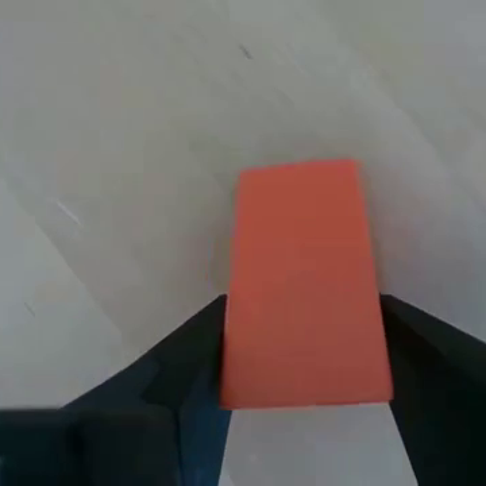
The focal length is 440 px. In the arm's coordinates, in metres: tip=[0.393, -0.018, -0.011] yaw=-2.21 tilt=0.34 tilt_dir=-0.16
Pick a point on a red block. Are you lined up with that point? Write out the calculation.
Red block: at (308, 272)
Where the gripper would land: (316, 316)
Gap right in the image ≈ 0.000 m
Gap up in the image ≈ 0.014 m
Image right, in the arm's axes = (cos(yaw), sin(yaw)) = (cos(-2.21), sin(-2.21)) = (-0.597, -0.803)
Image up, in the arm's axes = (-sin(yaw), cos(yaw)) = (0.803, -0.597)
Move = gap right · image right + gap up · image up = 0.000 · (-0.597, -0.803) + 0.014 · (0.803, -0.597) = (0.011, -0.008) m
Goal = tip + move = (0.393, -0.018) + (0.011, -0.008) = (0.404, -0.026) m
Distance to move = √(0.011² + (-0.008)²) = 0.014 m
Lined up (within 0.02 m)? 0.014 < 0.02, so yes
